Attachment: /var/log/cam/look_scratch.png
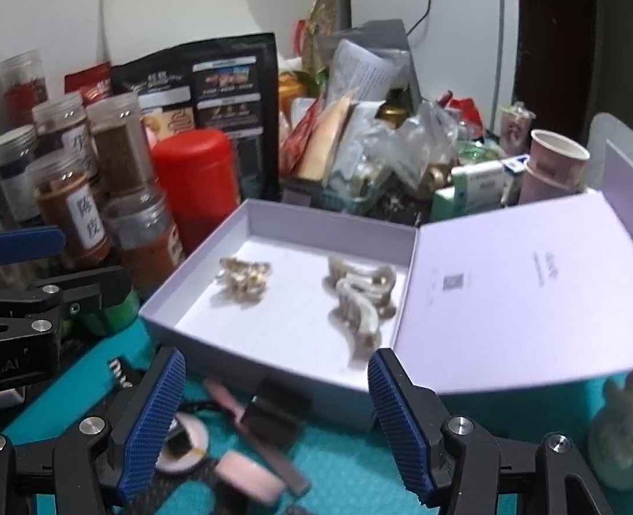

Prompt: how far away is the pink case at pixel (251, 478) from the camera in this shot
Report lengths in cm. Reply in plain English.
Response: Around 19.3 centimetres.

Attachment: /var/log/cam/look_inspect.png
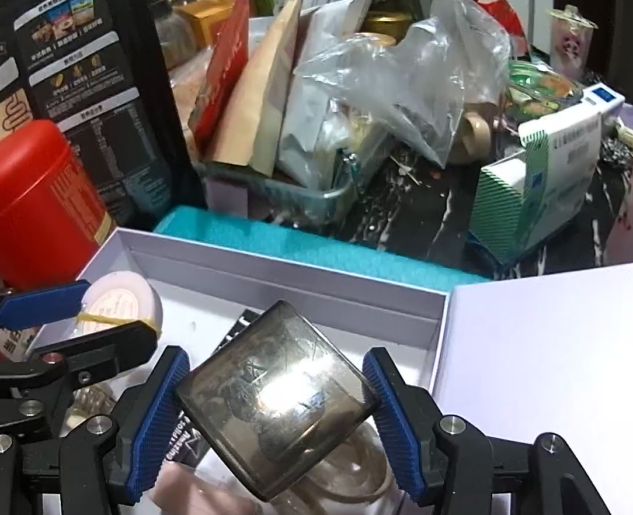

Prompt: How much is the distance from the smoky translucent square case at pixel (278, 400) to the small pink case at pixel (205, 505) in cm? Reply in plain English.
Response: Best guess: 7.8 centimetres.

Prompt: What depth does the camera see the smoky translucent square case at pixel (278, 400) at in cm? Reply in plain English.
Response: Somewhere near 8.8 centimetres.

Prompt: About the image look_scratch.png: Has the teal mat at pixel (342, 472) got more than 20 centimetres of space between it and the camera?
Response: yes

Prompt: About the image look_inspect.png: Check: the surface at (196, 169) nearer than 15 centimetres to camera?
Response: no

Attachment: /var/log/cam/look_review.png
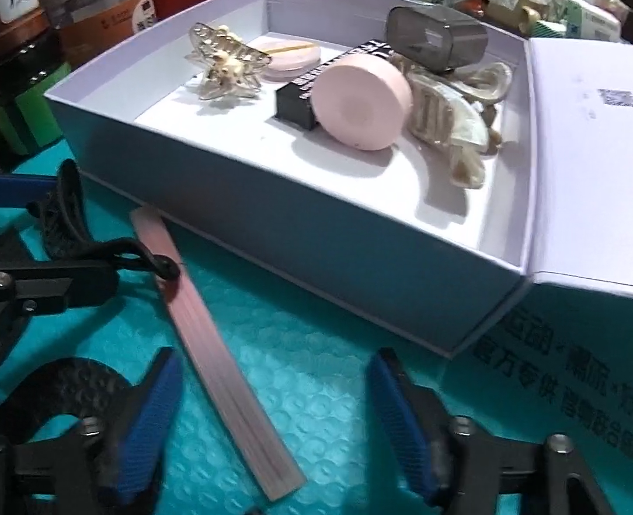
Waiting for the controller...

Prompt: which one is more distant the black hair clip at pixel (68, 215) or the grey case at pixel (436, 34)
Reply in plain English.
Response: That would be the grey case.

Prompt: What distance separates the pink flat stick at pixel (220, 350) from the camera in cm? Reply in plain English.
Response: Maybe 11.3 centimetres.

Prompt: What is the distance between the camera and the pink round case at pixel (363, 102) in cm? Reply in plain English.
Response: About 16.0 centimetres.

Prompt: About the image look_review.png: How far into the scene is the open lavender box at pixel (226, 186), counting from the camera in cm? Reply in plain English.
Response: I'd say 11.4 centimetres.

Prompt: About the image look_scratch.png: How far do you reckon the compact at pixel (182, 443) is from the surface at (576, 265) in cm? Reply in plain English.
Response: Close to 33.7 centimetres.

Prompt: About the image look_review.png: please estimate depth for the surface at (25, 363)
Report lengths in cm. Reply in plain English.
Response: Around 11.2 centimetres.

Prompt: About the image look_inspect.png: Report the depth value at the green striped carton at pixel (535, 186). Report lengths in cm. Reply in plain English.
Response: 19.0 centimetres from the camera.

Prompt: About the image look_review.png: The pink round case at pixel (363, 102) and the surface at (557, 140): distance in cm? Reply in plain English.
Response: It's about 9.2 centimetres.

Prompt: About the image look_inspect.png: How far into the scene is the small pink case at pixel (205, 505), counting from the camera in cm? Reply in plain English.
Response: I'd say 11.6 centimetres.

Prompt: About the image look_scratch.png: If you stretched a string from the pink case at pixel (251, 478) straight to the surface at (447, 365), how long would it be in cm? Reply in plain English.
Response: approx 14.8 centimetres

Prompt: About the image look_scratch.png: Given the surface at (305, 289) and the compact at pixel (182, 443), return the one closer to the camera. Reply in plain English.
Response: The compact at pixel (182, 443), by the look of it.

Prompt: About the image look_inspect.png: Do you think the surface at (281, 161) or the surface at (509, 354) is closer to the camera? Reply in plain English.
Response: Should be the surface at (509, 354).

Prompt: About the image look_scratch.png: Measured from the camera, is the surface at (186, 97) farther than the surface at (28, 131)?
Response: yes

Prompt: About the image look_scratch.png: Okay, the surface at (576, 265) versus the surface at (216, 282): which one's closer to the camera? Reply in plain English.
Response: The surface at (576, 265) is closest.

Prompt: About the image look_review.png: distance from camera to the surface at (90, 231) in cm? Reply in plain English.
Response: Estimated at 15.4 centimetres.

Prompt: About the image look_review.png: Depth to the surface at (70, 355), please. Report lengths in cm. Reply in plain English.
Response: Depth: 11.8 centimetres.

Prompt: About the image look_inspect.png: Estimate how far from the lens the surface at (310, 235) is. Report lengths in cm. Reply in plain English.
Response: The camera is 26.8 centimetres from the surface at (310, 235).

